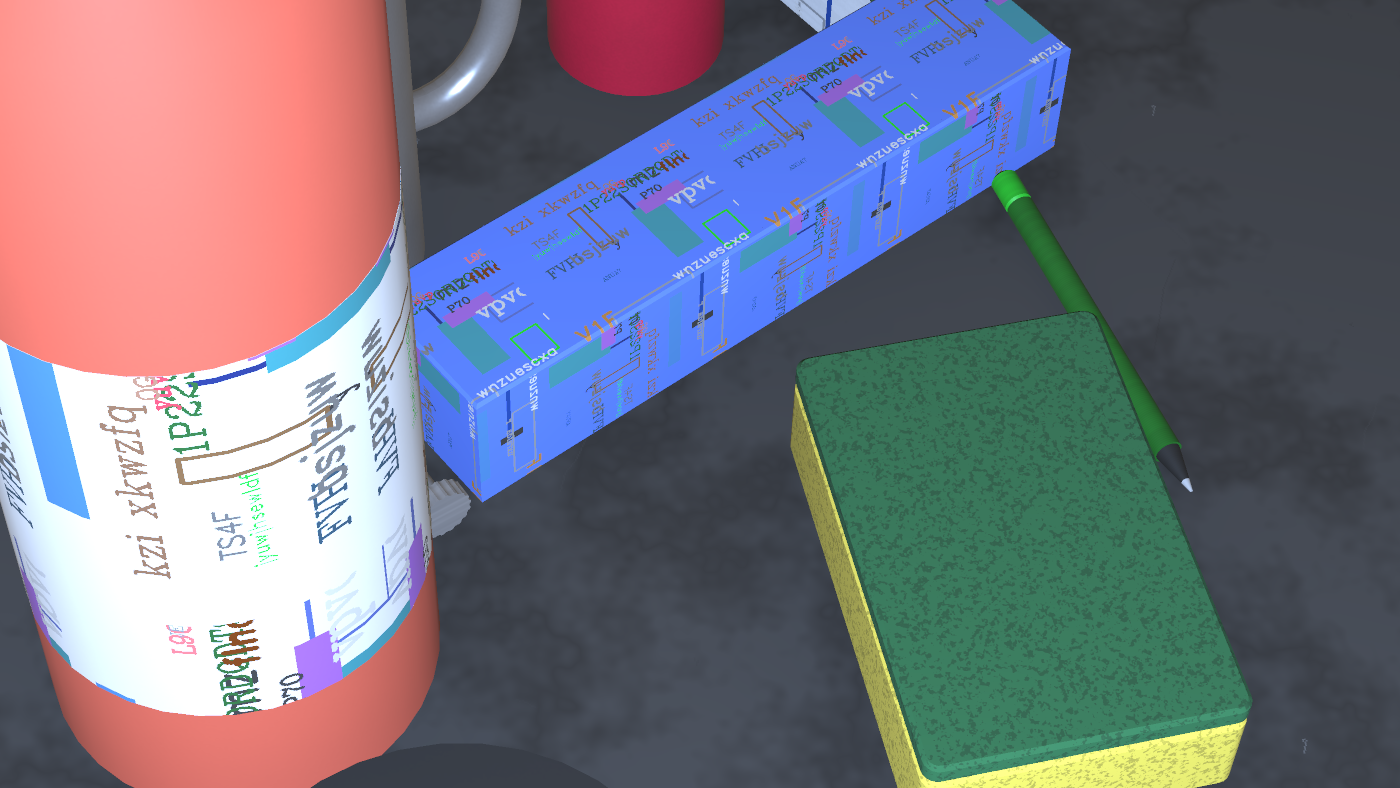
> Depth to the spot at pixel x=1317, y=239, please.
Approx. 29.6 inches.
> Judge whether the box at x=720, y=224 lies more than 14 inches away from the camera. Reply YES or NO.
YES.
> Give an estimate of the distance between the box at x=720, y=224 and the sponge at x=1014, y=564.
Approx. 4.5 inches.
